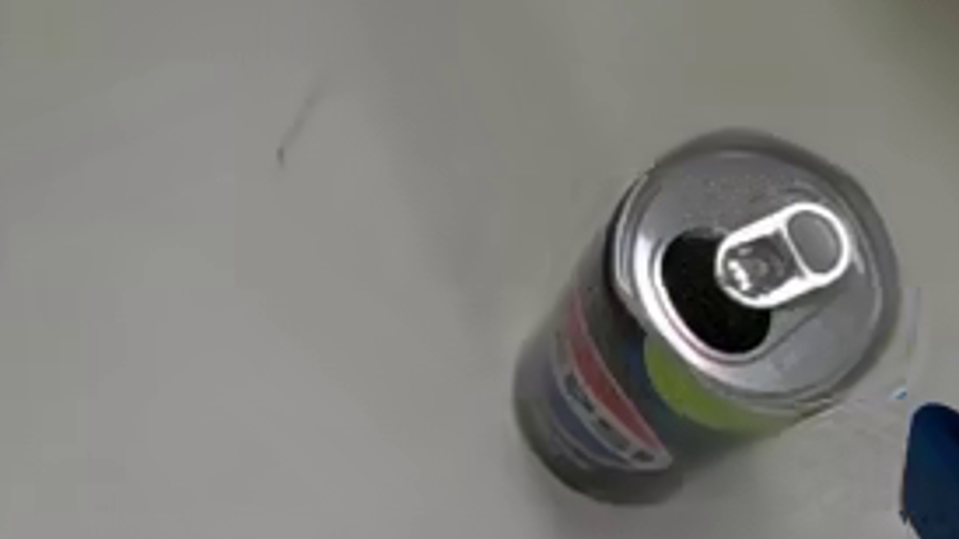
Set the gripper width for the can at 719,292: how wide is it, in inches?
Approximately 1.8 inches.
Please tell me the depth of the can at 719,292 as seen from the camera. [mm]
The depth is 241 millimeters.
